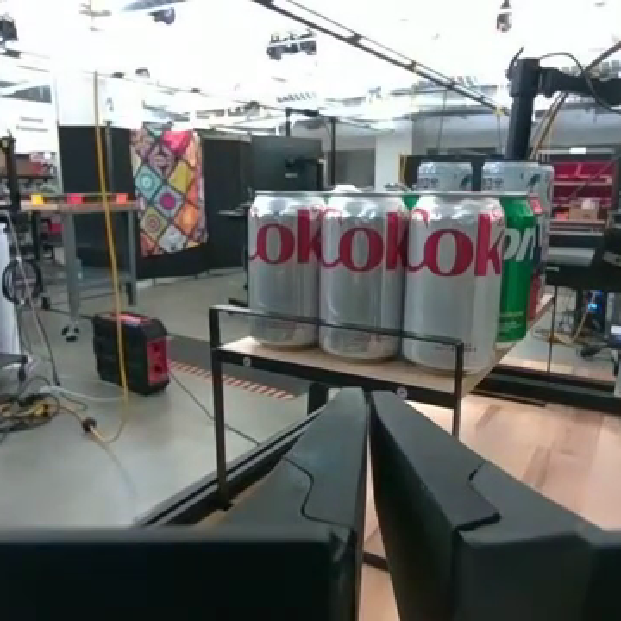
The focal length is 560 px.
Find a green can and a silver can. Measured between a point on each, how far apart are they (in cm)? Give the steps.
Green can: at (521, 238), depth ~ 42.8 cm
Silver can: at (444, 175), depth ~ 58.4 cm
Difference in the image plane ~ 9.1 cm
Depth difference = 58.4 - 42.8 = 15.6 cm
Total distance = sqrt(difference in the image plane**2 + depth difference**2) = sqrt(9.1**2 + 15.6**2) = 18.1 cm
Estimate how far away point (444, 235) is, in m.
0.360
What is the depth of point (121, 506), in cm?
199.1
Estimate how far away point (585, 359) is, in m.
3.442
